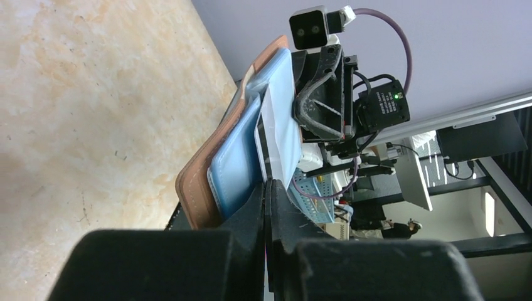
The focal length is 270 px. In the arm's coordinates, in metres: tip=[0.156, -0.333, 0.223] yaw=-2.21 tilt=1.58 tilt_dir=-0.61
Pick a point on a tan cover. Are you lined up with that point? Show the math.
Tan cover: pixel (192, 188)
Where the gripper would land if it went straight down: (42, 251)
Gap right in the picture ≈ -0.051 m (as if seen from straight overhead; perspective puts the point's pixel right of the landing spot)
Gap up in the picture ≈ -0.030 m (as if seen from straight overhead; perspective puts the point's pixel above the landing spot)
Picture right, in the arm's axes = (cos(yaw), sin(yaw)) = (cos(-2.21), sin(-2.21)) = (-0.597, -0.803)
Picture up, in the arm's axes = (-sin(yaw), cos(yaw)) = (0.803, -0.597)
Move = gap right × picture right + gap up × picture up = -0.051 × (-0.597, -0.803) + (-0.030) × (0.803, -0.597) = (0.006, 0.059) m
New position = tip + move = (0.156, -0.333) + (0.006, 0.059) = (0.162, -0.274) m
Length of the move = √(0.006² + 0.059²) = 0.059 m
Lined up (within 0.02 m)? 0.059 ≥ 0.02, so no
